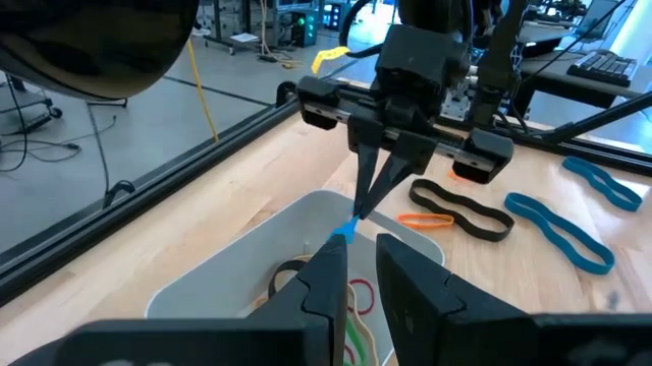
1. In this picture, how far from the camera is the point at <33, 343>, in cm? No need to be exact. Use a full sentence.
The distance from the camera to the point at <33, 343> is 25 centimetres.
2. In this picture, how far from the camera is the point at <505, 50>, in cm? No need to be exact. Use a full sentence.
The distance from the camera to the point at <505, 50> is 59 centimetres.
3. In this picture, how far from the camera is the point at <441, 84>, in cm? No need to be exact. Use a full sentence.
The distance from the camera to the point at <441, 84> is 23 centimetres.
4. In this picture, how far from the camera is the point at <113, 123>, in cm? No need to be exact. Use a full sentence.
The distance from the camera to the point at <113, 123> is 236 centimetres.
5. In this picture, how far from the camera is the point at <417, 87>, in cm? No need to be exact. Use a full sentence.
The distance from the camera to the point at <417, 87> is 25 centimetres.
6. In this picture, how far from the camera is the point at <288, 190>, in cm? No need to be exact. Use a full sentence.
The distance from the camera to the point at <288, 190> is 45 centimetres.
